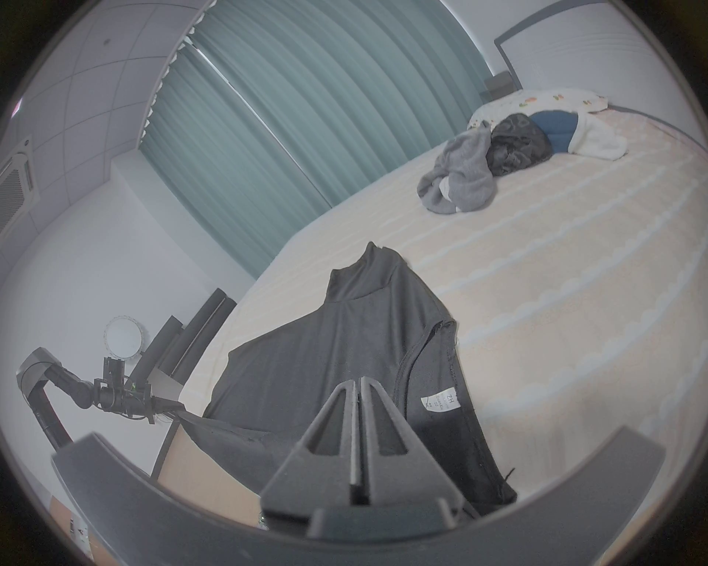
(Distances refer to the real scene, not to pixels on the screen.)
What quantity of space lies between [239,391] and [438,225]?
21.51 inches

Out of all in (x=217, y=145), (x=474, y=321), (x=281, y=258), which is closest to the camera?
(x=474, y=321)

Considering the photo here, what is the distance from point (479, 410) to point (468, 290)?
0.137 metres

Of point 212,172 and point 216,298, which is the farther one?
point 216,298

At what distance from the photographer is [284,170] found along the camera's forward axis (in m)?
1.503

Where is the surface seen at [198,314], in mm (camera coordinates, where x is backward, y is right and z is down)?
(-1822, -1789, 353)

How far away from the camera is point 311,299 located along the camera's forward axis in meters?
0.453

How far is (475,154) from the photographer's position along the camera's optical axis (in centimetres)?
28.8

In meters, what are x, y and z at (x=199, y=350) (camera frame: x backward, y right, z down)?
(-1.675, -1.682, 0.738)

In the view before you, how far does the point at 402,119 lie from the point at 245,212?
1.777 meters

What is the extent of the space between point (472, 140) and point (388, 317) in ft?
1.266

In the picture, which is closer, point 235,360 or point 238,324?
point 235,360

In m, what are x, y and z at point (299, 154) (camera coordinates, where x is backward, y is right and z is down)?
(-1.394, -0.457, -1.088)

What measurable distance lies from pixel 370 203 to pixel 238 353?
746 mm

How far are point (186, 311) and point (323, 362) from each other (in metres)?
2.484

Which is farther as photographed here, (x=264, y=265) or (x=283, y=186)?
(x=264, y=265)

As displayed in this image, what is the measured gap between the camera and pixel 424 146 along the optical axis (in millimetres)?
1191

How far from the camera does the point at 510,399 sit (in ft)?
0.366

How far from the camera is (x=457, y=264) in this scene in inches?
9.89

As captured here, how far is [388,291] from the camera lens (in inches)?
11.65

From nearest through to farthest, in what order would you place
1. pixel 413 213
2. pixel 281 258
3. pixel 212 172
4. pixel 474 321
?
pixel 474 321
pixel 413 213
pixel 281 258
pixel 212 172

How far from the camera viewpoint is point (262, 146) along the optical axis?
136.6 cm

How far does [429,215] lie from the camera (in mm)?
396
